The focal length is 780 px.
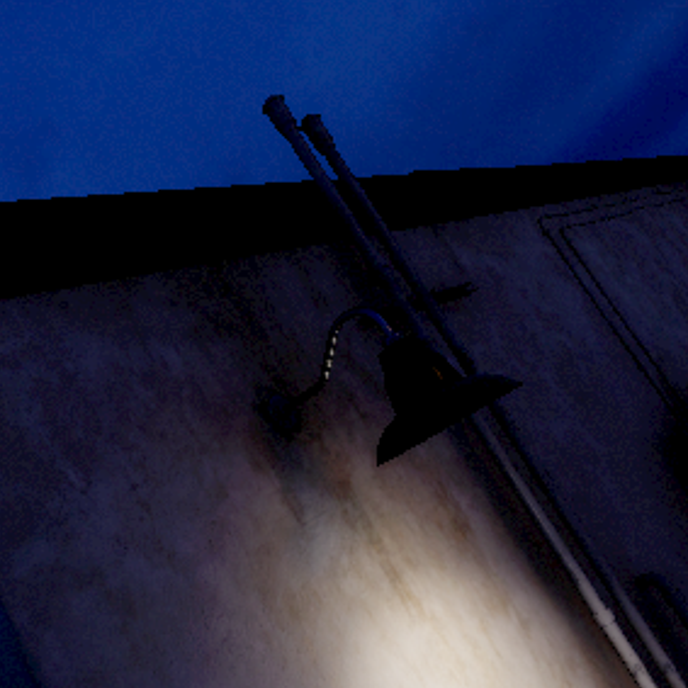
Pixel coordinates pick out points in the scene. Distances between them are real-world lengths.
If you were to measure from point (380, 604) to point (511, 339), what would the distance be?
6.44 ft

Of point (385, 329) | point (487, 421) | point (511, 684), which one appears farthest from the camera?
point (487, 421)

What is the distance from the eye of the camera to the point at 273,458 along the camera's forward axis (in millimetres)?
2449

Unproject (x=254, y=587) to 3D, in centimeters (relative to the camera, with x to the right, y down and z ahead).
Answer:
(-26, 68, 213)

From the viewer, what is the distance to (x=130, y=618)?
5.93ft

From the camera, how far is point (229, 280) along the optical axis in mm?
2761

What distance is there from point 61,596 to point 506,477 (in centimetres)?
194

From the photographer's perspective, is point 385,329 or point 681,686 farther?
point 681,686

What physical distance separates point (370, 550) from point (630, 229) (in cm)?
478

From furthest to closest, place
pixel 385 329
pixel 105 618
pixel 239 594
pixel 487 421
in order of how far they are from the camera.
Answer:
pixel 487 421 → pixel 385 329 → pixel 239 594 → pixel 105 618

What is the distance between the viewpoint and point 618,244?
6.15m

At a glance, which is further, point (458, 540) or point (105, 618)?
point (458, 540)

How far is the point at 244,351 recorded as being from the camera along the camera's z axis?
2617 millimetres

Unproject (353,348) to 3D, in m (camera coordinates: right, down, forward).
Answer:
(0.02, 0.03, 3.08)

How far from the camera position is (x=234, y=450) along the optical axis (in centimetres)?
234

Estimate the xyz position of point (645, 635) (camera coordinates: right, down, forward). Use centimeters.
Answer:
(113, 114, 323)

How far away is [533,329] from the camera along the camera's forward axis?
14.2 feet

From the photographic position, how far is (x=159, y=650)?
5.97 ft

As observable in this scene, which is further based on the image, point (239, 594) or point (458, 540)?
point (458, 540)

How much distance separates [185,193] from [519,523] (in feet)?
6.02

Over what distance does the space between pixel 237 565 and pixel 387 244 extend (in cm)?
178

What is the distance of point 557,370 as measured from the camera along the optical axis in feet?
14.0

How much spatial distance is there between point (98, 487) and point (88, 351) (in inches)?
16.5
